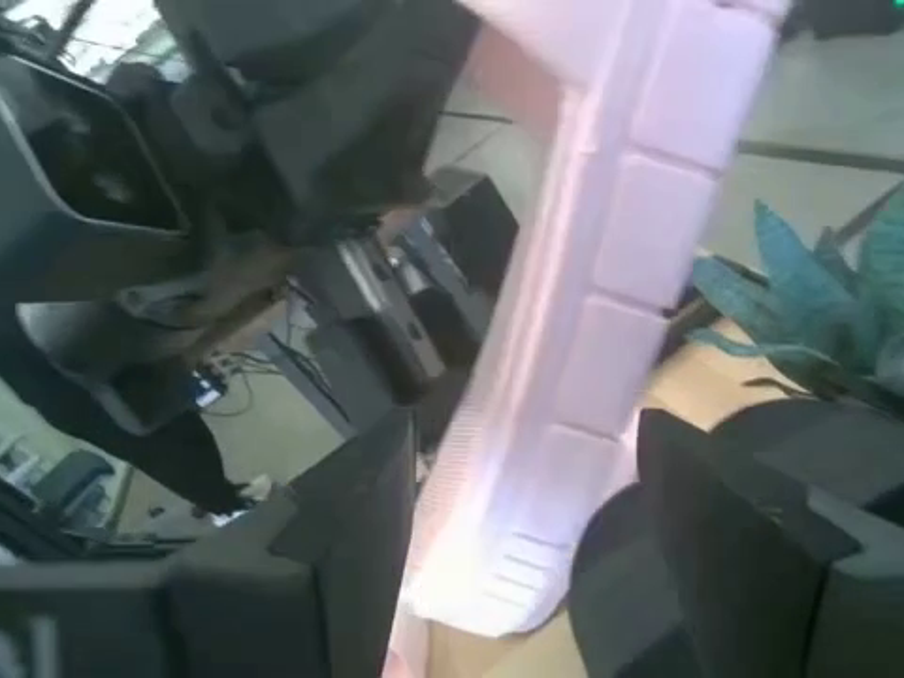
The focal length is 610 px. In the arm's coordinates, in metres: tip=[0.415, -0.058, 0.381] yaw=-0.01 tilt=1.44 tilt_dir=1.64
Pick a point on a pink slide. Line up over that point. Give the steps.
Pink slide: pixel (626, 74)
Going straight down, the gripper lands at: (589, 506)
Gap right in the picture ≈ 0.044 m
Gap up in the picture ≈ 0.025 m
Picture right, in the arm's axes = (cos(yaw), sin(yaw)) = (cos(-0.01), sin(-0.01)) = (1.000, -0.010)
Picture up, in the arm's axes = (-sin(yaw), cos(yaw)) = (0.010, 1.000)
Move = gap right × picture right + gap up × picture up = 0.044 × (1.000, -0.010) + 0.025 × (0.010, 1.000) = (0.044, 0.025) m
New position = tip + move = (0.415, -0.058) + (0.044, 0.025) = (0.459, -0.033) m
Distance to move = √(0.044² + 0.025²) = 0.051 m
Lined up to begin with (within 0.02 m)? 0.051 ≥ 0.02, so no
